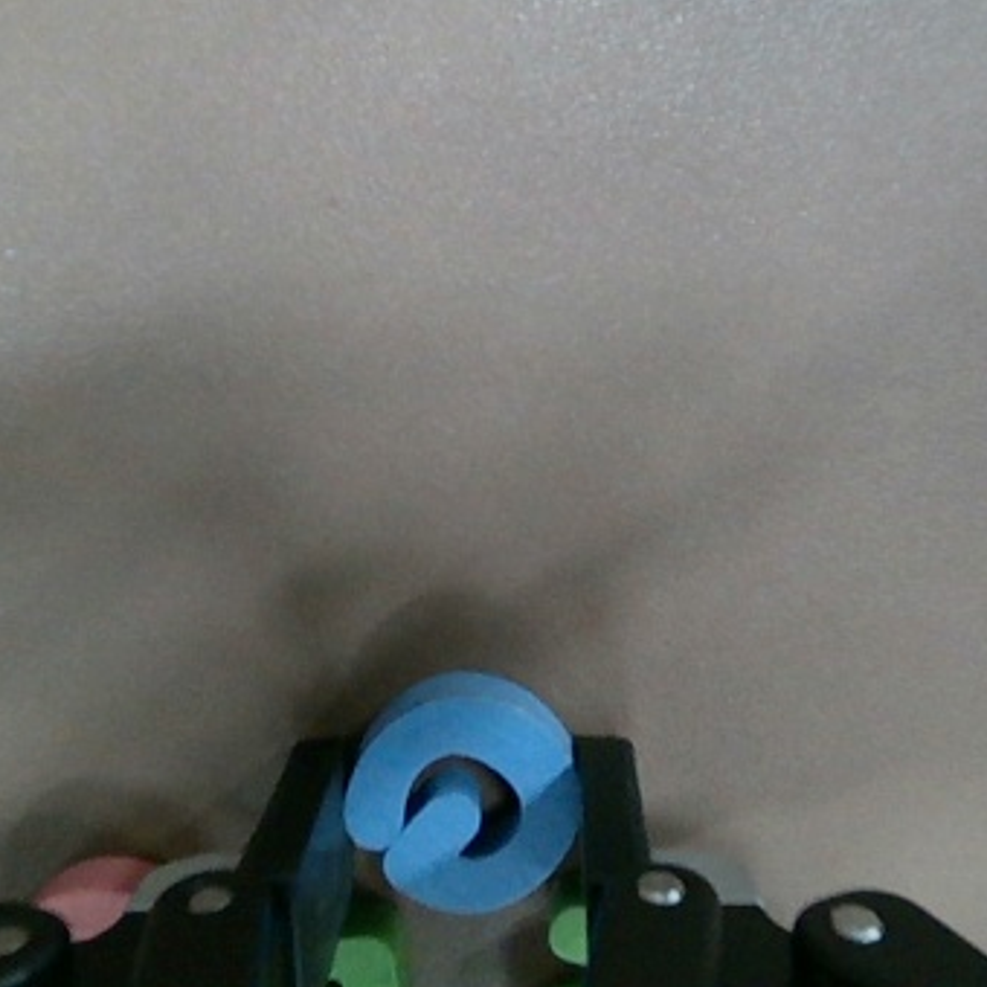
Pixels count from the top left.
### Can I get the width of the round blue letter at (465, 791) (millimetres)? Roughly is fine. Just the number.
31

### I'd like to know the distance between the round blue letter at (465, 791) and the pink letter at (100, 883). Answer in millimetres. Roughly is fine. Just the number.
54

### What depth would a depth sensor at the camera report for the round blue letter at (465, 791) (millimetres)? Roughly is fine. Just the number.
150

